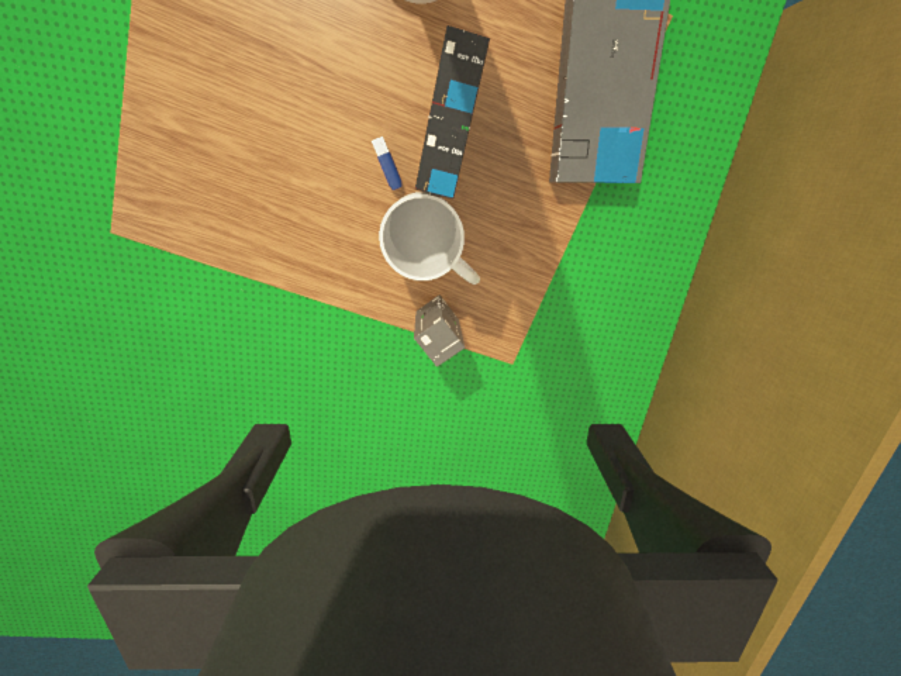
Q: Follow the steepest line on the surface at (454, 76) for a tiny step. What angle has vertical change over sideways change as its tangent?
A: 0 degrees
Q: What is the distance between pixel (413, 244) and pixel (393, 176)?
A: 73 millimeters
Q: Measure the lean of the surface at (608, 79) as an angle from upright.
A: 90 degrees
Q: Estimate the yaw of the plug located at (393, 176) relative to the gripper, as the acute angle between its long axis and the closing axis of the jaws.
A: 68 degrees
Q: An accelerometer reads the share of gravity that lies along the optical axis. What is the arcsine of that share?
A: 69 degrees
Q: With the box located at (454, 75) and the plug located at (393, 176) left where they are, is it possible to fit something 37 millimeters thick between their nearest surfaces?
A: No
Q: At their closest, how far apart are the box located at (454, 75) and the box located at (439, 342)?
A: 113 millimeters
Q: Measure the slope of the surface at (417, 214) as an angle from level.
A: 0 degrees
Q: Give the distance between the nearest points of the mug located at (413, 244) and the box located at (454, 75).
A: 4 millimeters
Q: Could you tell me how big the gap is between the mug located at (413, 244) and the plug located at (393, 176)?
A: 10 millimeters
